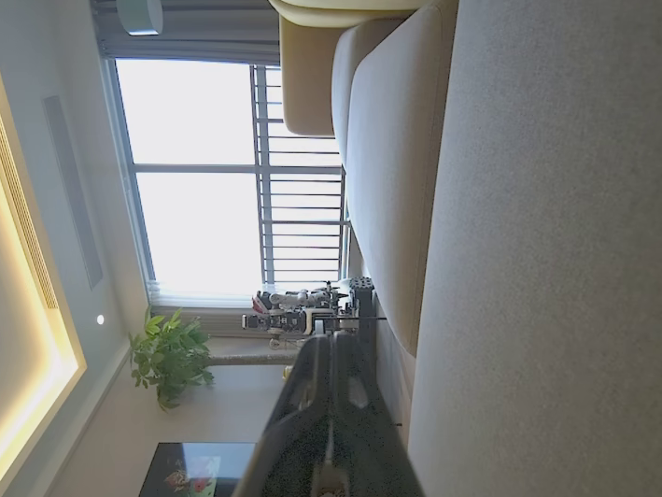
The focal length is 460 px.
pixel [86, 425] distance from viewpoint: 3.33 m
sensor-to-pixel [626, 19] distance: 0.16 m
dist pixel [618, 411] to pixel [46, 24]: 3.79 m
pixel [471, 130] depth (from camera): 0.31 m
camera range to pixel [414, 200]: 0.67 m
nearer of pixel [485, 104] and pixel [46, 24]: pixel [485, 104]
